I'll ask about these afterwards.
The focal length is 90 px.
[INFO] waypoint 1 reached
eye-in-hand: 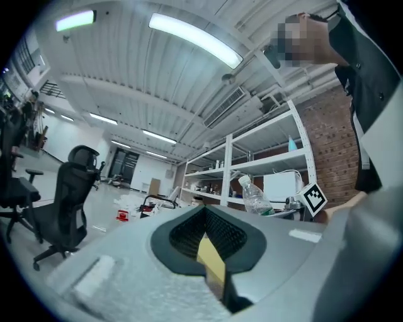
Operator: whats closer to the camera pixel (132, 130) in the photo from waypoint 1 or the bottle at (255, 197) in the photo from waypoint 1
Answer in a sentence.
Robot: The bottle at (255, 197) in the photo from waypoint 1 is nearer.
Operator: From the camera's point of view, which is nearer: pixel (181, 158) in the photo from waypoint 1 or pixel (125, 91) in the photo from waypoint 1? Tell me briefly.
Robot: Closer: pixel (125, 91) in the photo from waypoint 1
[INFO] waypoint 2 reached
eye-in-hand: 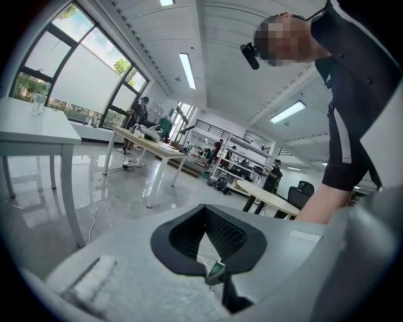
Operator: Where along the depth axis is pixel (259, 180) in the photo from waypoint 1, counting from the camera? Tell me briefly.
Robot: 1.4 metres or so.
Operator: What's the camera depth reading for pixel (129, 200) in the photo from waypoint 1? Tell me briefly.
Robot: 2.7 metres, roughly.
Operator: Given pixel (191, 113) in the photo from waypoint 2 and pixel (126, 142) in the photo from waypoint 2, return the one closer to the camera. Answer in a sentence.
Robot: Pixel (126, 142) in the photo from waypoint 2 is the nearer one.
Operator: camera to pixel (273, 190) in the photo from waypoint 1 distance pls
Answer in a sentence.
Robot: It's 0.7 metres away.
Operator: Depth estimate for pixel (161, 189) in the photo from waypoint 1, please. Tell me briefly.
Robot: 5.7 metres, roughly.
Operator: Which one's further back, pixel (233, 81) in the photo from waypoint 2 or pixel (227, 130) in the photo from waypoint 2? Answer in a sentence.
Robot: Pixel (227, 130) in the photo from waypoint 2 is more distant.
